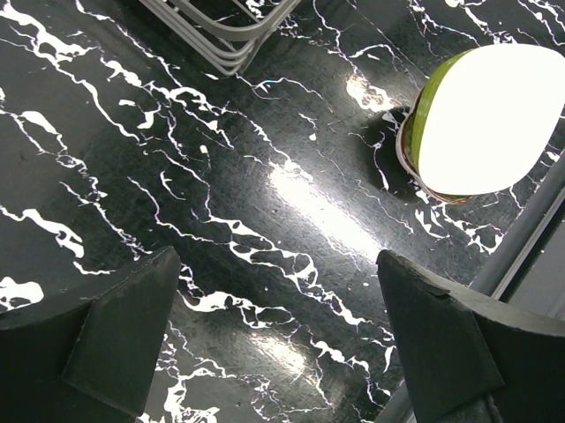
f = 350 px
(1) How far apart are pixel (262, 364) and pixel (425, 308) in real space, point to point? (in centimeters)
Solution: 20.7
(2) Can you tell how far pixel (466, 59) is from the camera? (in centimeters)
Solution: 20.7
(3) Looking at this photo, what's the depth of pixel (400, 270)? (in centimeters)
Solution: 12.6
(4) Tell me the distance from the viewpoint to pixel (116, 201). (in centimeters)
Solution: 26.3
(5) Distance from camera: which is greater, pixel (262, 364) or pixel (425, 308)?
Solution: pixel (262, 364)
